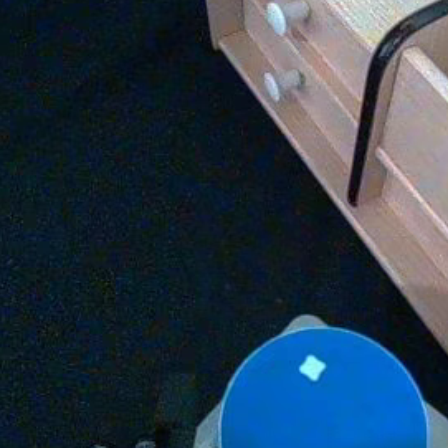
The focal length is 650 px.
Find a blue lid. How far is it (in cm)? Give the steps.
Pixel: (324, 410)
Opposite edges: (220, 431), (425, 424)
Size in the image = √((425 - 220)² + (431 - 424)²) = 205 px
Real size ≈ 5.2 cm
Distance from the camera = focal length · real size / size in the image = 650 · 5.2 / 205 = 16.5 cm
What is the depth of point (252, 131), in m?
0.282
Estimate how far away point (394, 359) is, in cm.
17.3
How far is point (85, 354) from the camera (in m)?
0.226
